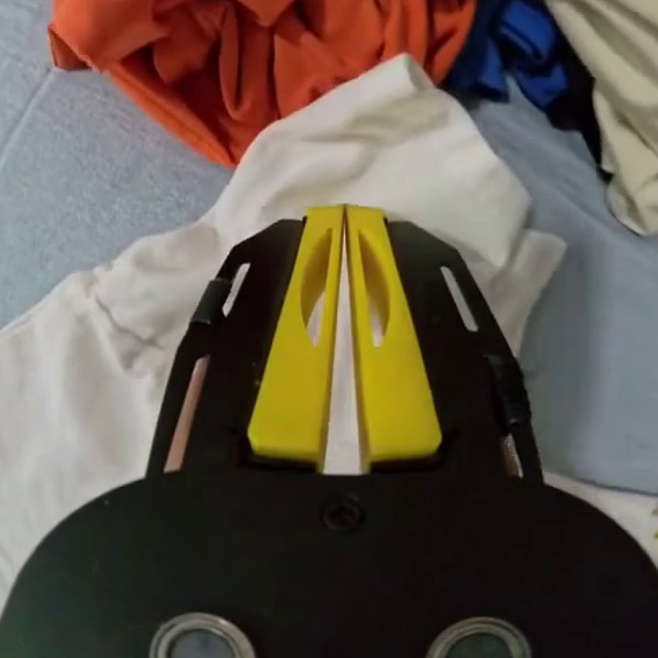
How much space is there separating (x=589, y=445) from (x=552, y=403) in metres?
0.070

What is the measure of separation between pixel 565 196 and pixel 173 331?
0.320 meters

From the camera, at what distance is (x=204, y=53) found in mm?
184

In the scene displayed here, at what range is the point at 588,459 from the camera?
304 mm

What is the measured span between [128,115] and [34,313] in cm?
15.6

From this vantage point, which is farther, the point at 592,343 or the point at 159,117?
the point at 592,343

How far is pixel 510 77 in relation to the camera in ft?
0.847

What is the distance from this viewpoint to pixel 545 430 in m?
0.292

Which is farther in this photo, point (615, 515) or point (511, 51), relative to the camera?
point (615, 515)

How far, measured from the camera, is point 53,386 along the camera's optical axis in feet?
0.717

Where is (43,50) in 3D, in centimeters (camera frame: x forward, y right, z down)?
(20.7, -25.0, -21.1)

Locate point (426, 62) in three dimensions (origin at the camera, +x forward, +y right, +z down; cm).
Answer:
(18.7, 6.1, -15.9)

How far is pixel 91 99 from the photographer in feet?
0.717

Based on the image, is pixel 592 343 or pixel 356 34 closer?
pixel 356 34

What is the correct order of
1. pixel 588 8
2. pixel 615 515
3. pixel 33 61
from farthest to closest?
pixel 615 515
pixel 33 61
pixel 588 8

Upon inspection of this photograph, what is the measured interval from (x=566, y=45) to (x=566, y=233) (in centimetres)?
15.7

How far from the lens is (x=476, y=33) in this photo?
19.6cm

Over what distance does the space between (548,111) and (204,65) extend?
29.3 cm

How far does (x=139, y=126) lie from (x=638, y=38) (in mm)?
337

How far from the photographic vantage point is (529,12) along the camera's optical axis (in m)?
0.174

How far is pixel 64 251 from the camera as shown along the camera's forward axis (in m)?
0.224

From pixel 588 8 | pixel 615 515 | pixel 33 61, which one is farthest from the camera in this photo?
pixel 615 515

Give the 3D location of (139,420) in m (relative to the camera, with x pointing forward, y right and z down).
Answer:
(0.223, -0.116, 0.062)
